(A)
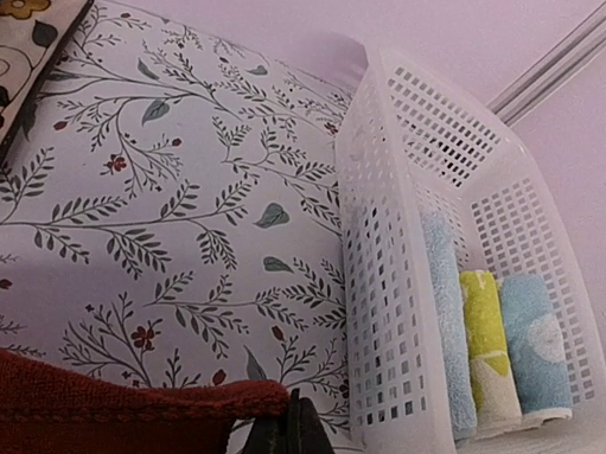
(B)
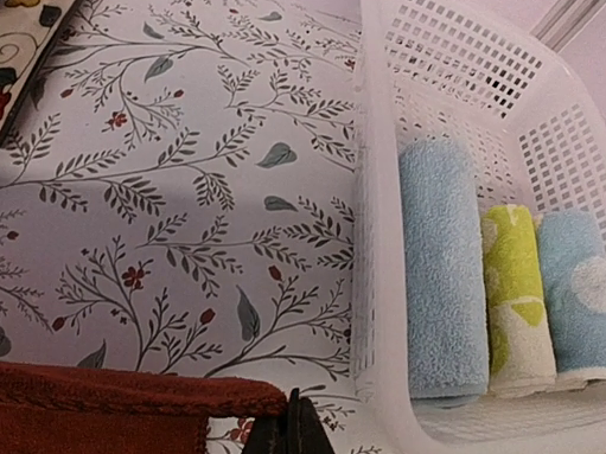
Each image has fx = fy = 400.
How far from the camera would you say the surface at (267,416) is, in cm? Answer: Roughly 8.2 centimetres from the viewpoint.
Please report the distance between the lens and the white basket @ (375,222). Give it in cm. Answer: The white basket @ (375,222) sits about 16.0 centimetres away.
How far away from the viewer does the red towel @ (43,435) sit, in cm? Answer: The depth is 16.0 centimetres.
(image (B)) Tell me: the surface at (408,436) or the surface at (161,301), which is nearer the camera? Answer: The surface at (408,436), I think.
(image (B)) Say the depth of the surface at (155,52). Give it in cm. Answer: Close to 28.6 centimetres.
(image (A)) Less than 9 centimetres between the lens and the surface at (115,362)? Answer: no
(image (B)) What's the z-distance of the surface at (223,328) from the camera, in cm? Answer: Maybe 22.1 centimetres.
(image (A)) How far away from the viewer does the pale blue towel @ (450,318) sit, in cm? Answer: 24.2 centimetres or so.
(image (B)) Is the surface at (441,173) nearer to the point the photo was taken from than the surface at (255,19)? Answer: yes
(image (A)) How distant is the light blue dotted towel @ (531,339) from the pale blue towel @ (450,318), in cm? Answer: 11.8 centimetres or so.
